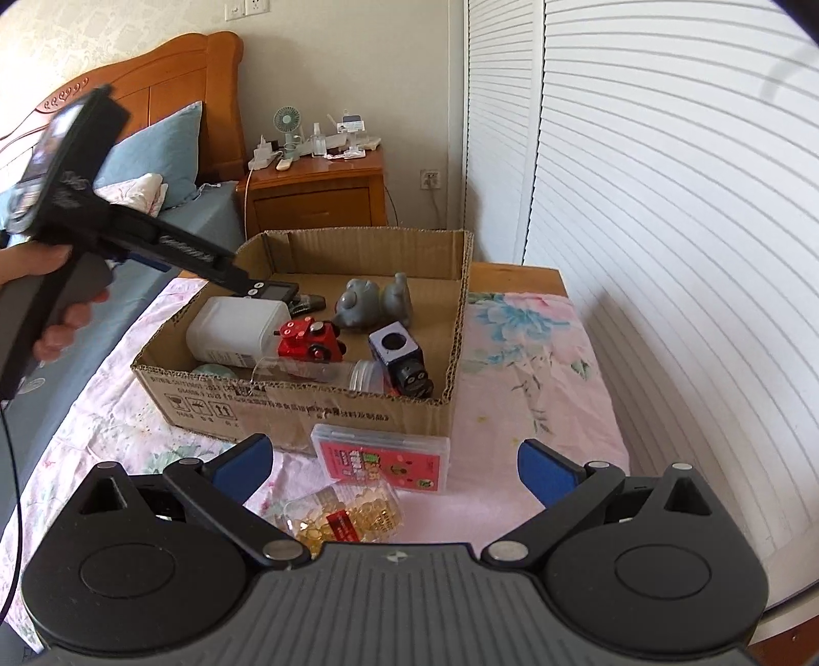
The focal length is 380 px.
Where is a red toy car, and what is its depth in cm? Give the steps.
Position in the image: (308, 338)
Edge pixels: (280, 335), (340, 341)
Span in the image = sqrt((340 - 280)^2 + (341 - 335)^2) = 60 px
Physical span: about 4.8 cm
Depth = focal length * physical span / span in the image = 380 * 4.8 / 60 = 30.4 cm
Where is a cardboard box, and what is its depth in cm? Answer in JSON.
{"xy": [320, 259], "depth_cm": 44.5}
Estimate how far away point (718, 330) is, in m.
0.274
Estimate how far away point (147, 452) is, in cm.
28.3
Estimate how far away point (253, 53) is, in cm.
104.1
